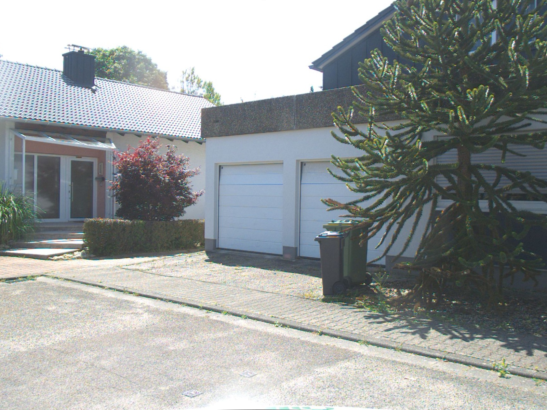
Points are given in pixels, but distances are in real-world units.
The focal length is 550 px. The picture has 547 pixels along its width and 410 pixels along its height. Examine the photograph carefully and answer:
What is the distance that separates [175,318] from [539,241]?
602 centimetres

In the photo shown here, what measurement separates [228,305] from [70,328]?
223 cm

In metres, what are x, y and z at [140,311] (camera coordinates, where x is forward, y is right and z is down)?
(7.64, -1.84, 1.41)

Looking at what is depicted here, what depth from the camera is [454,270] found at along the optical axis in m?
7.68

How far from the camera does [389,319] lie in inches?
279

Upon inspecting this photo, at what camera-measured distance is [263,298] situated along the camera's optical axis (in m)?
8.32

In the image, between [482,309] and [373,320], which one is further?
[482,309]

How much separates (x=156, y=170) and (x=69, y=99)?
563 cm

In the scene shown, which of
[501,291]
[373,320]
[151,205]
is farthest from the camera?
[151,205]

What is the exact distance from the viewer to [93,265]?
1235 centimetres

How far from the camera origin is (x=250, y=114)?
43.8 feet

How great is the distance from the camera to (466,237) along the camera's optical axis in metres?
8.43

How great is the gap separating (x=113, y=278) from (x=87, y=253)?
4.33m

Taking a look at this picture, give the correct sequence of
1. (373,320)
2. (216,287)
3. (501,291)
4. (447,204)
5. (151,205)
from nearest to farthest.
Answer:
1. (373,320)
2. (501,291)
3. (216,287)
4. (447,204)
5. (151,205)

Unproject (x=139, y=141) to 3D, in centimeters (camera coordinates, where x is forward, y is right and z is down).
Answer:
(1992, -488, -219)

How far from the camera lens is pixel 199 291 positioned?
353 inches

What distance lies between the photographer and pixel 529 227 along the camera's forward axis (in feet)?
24.3

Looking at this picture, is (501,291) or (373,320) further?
(501,291)

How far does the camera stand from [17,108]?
16.7 meters

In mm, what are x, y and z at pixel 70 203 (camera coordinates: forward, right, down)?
(18154, -6731, -59)

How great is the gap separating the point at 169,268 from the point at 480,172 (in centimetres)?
643

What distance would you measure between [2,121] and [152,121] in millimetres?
6218

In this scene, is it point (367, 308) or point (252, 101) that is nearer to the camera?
point (367, 308)
